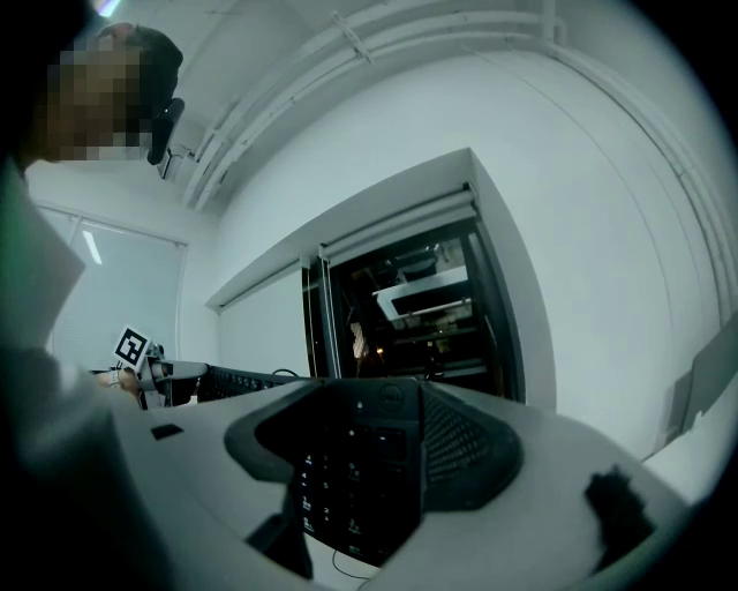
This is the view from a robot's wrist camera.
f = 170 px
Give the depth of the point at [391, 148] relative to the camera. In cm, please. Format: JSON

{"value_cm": 53.5}

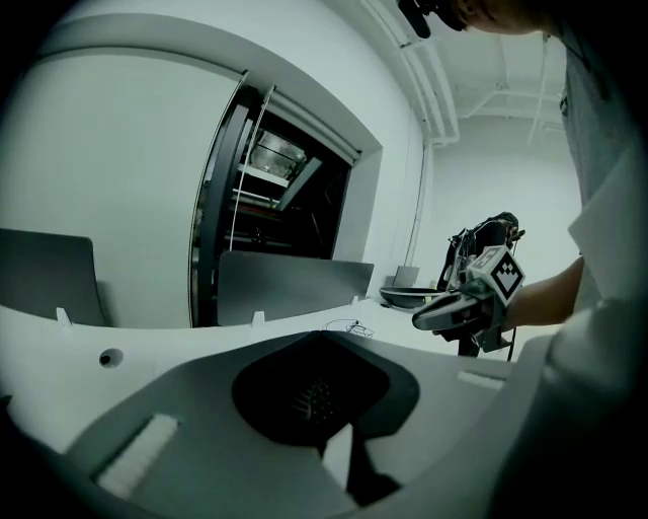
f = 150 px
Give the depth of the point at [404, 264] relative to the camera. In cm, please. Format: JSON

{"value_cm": 167.3}

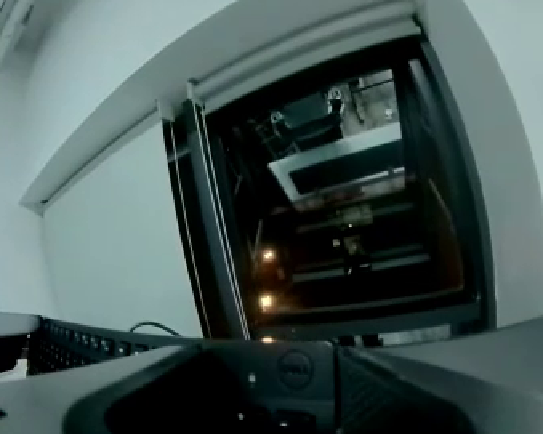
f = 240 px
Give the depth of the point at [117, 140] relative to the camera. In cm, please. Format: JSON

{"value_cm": 86.8}

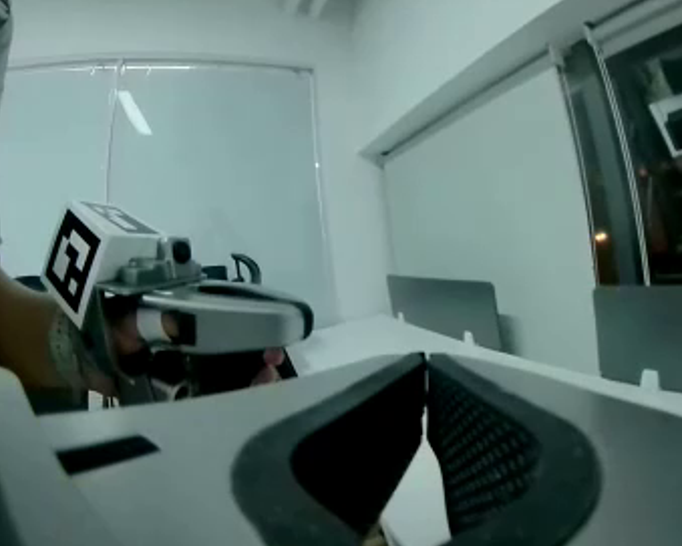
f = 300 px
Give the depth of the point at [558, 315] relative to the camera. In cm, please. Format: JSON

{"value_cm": 85.0}

